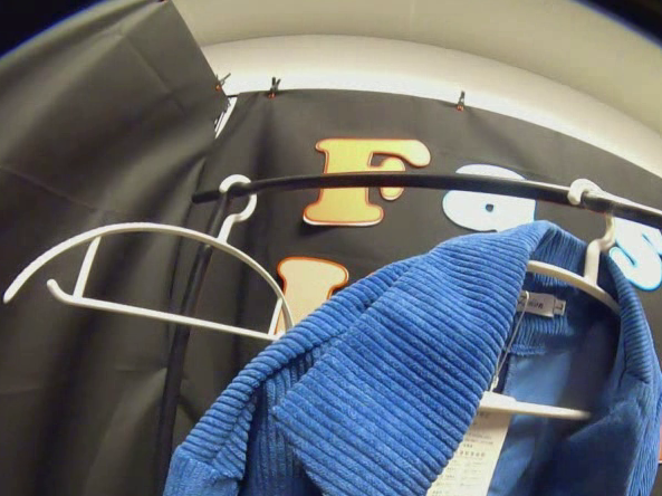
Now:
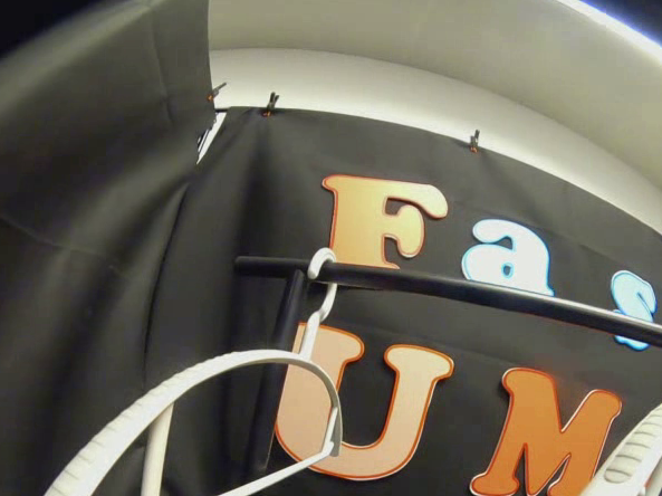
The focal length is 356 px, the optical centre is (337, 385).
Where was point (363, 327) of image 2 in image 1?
[347, 258]
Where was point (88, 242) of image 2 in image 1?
[118, 205]
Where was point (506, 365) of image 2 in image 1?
hidden
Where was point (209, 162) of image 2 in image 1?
[223, 139]
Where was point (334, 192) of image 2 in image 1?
[325, 153]
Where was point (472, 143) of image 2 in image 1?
[459, 103]
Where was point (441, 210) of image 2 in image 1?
[423, 160]
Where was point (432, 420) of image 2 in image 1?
hidden
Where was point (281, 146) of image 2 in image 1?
[283, 121]
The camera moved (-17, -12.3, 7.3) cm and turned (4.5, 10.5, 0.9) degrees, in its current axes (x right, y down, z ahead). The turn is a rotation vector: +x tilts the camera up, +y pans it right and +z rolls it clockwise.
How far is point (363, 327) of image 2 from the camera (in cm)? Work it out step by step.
Match in image 1: (347, 258)
Lens distortion: too large to triangulate
Depth: about 68.5 cm
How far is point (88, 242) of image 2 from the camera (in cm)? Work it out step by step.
Match in image 1: (118, 205)
Lens distortion: too large to triangulate
Depth: about 40.9 cm
